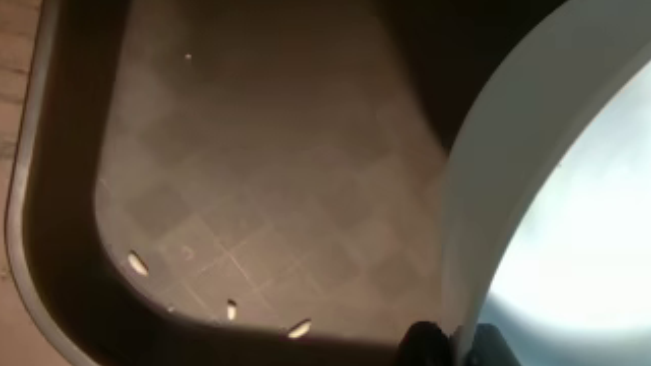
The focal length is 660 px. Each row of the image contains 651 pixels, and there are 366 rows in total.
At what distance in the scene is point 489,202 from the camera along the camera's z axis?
0.288ft

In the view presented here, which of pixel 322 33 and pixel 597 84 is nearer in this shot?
pixel 597 84

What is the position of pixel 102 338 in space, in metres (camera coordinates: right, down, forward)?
(-0.050, 0.035, 0.166)

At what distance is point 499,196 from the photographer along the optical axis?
0.084m

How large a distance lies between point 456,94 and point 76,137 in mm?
89

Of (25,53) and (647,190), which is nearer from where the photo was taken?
(647,190)

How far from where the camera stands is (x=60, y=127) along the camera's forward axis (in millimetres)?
153

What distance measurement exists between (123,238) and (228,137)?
0.034 m

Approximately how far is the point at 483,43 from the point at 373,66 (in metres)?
0.029

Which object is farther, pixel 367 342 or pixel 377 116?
pixel 367 342

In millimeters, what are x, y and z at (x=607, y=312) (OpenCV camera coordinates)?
(62, 29, 139)

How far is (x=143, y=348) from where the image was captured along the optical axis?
0.561 feet

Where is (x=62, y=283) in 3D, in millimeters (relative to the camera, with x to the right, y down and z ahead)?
(-57, 22, 162)

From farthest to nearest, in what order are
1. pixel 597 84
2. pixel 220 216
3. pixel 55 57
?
1. pixel 220 216
2. pixel 55 57
3. pixel 597 84

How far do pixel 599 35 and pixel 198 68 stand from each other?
0.098m

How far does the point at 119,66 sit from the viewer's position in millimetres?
155

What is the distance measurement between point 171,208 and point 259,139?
26 mm

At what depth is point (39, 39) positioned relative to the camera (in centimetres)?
14.9

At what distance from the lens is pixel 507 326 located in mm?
135

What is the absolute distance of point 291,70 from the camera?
0.160 m

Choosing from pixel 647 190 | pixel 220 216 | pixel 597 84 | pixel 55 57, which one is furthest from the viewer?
pixel 220 216

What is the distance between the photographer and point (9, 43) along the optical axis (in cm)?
15.4

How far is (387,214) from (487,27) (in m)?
0.055
